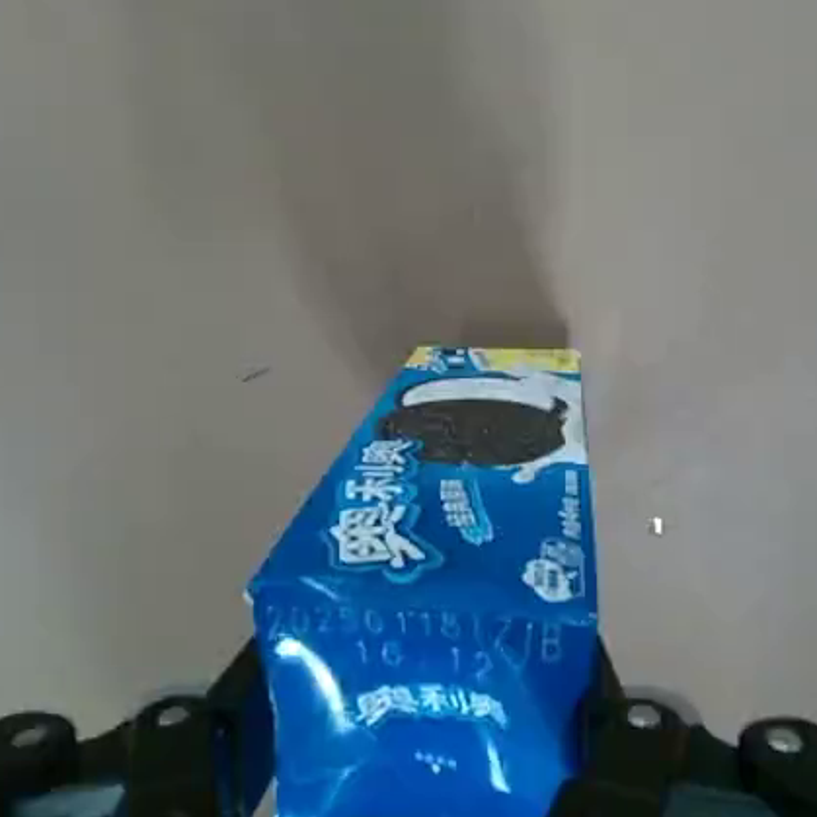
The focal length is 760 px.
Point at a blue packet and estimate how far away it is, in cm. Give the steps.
Location: (422, 599)
Endpoints: (248, 598), (595, 598)
Span in the image = 595 - 248 = 347 px
True span ~ 5.2 cm
Distance from the camera = focal length * true span / span in the image = 760 * 5.2 / 347 = 11.4 cm
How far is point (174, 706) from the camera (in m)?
0.106
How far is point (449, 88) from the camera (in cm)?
26.1
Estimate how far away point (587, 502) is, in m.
0.143
